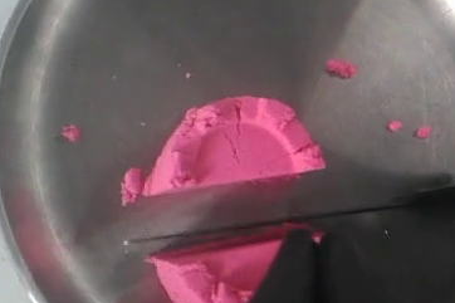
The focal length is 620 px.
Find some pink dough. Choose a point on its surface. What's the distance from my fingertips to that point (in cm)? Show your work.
Where the fingertips would meet: pixel (319, 275), depth ≈ 12.0 cm
Pink dough: pixel (238, 138), depth ≈ 25.4 cm
Forward = object depth − fingertip depth = 25.4 − 12.0 = 13.4 cm
Right of the fingertips ≈ -3.1 cm
Down from the fingertips ≈ -2.0 cm
Straight-line distance = √(forward² + right² + down²) = √(13.4² + (-3.1)² + (-2.0)²) = 13.9 cm
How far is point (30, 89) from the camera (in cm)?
25.2
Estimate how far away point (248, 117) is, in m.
0.26
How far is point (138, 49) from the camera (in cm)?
27.9
